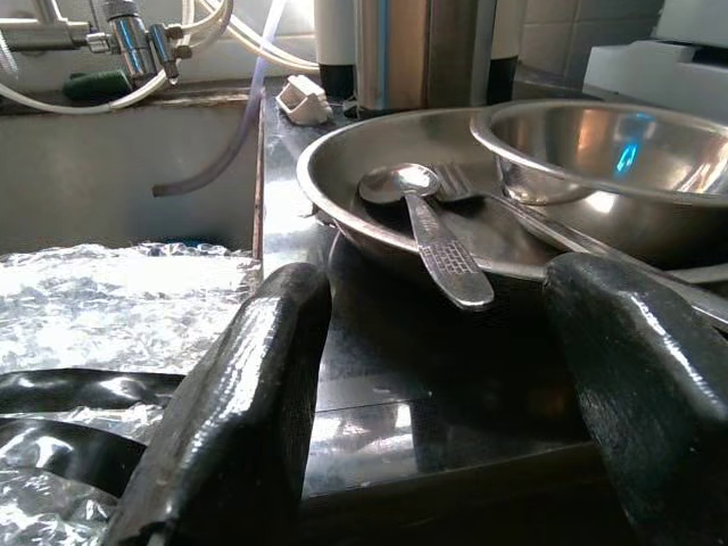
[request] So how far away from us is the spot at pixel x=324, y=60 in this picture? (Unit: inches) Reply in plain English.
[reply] From where the picture was taken, the spot at pixel x=324, y=60 is about 16.9 in away.
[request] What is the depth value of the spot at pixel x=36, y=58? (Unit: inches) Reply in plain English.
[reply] The spot at pixel x=36, y=58 sits 18.4 in from the camera.
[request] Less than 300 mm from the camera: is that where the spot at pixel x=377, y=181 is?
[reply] Yes.
